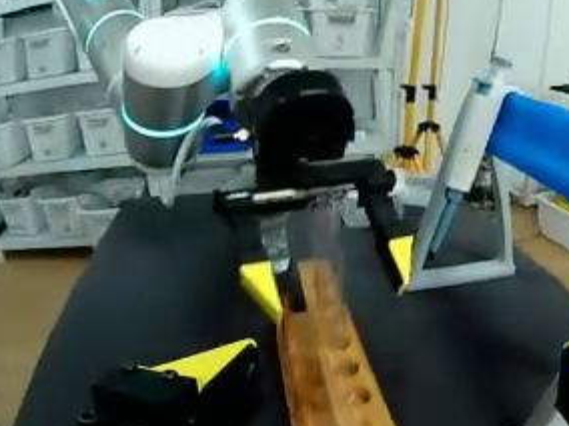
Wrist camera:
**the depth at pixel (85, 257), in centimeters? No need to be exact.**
218

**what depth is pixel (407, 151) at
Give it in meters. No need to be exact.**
1.86

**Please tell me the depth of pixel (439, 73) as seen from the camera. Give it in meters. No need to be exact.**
2.04

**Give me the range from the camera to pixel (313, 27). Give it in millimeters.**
1740

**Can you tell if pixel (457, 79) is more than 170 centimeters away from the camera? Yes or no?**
Yes.

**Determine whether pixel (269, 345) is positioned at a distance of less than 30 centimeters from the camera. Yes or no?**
No.

